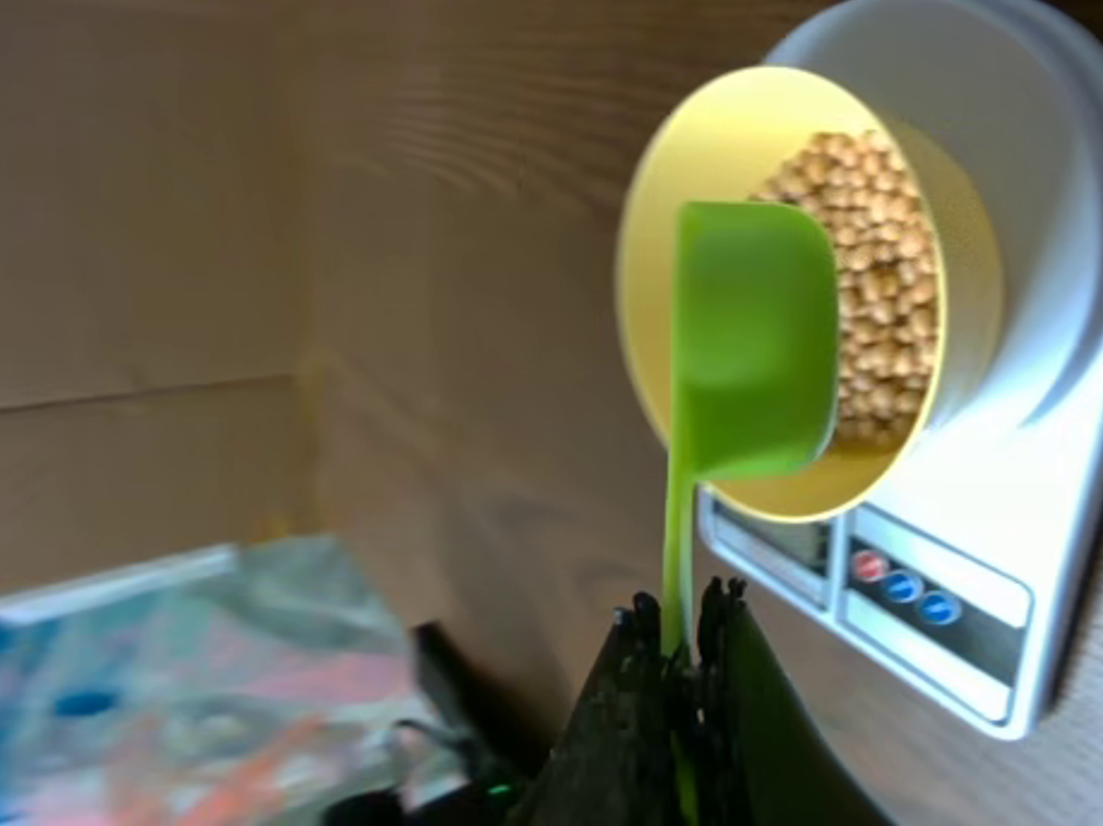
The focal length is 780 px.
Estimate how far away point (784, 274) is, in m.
0.109
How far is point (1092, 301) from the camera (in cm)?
18.5
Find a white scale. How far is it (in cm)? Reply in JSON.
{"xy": [935, 575], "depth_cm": 24.7}
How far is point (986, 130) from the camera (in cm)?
19.5
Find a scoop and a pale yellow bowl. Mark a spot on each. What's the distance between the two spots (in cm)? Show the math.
Scoop: at (753, 342), depth ≈ 10.7 cm
Pale yellow bowl: at (743, 126), depth ≈ 22.2 cm
Gap in the image plane ≈ 7.0 cm
Depth gap = 22.2 - 10.7 = 11.5 cm
Straight-line distance = sqrt(gap in the image plane^2 + depth gap^2) = sqrt(7.0^2 + 11.5^2) = 13.5 cm
